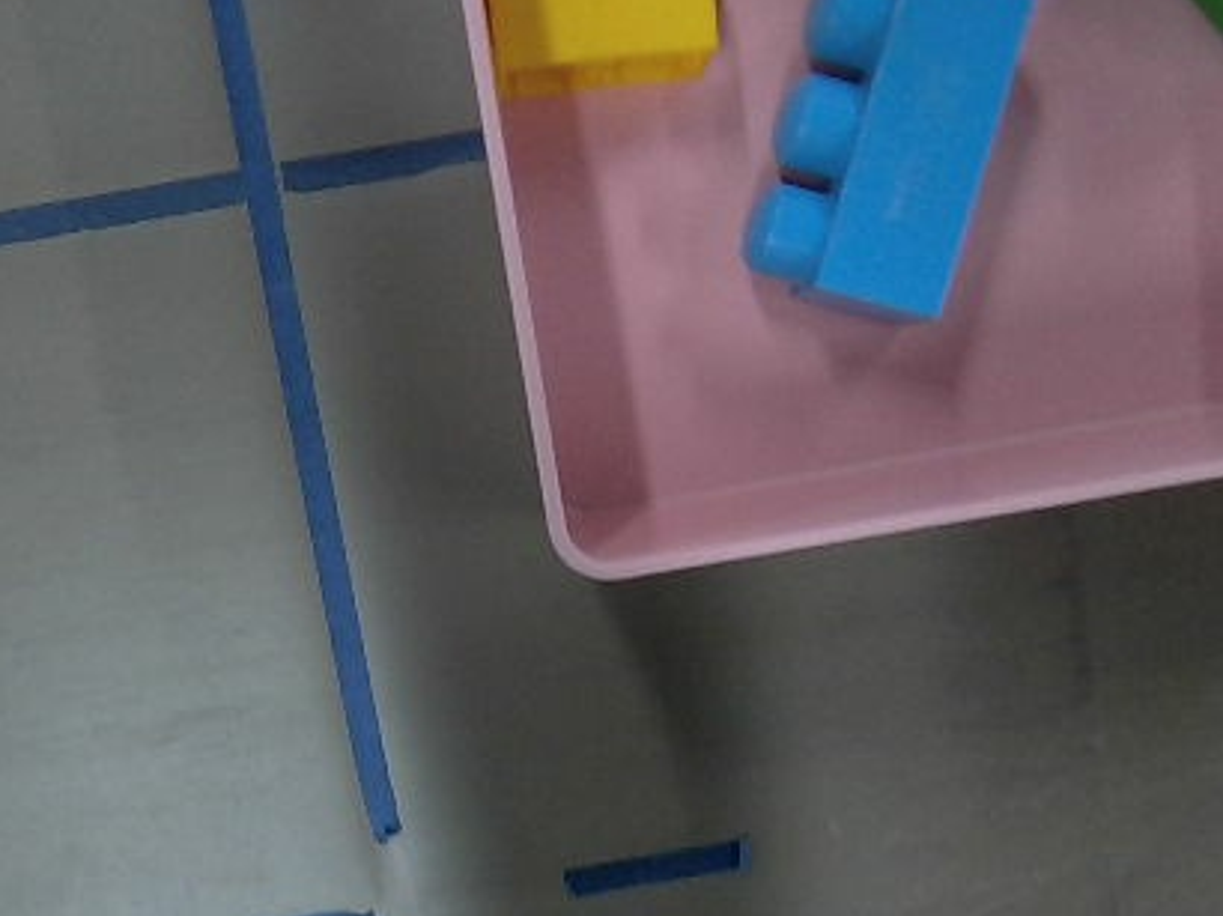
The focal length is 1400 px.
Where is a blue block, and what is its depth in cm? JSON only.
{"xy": [887, 132], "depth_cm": 39.2}
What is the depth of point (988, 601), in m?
0.458
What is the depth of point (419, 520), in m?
0.448
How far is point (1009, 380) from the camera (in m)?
0.445
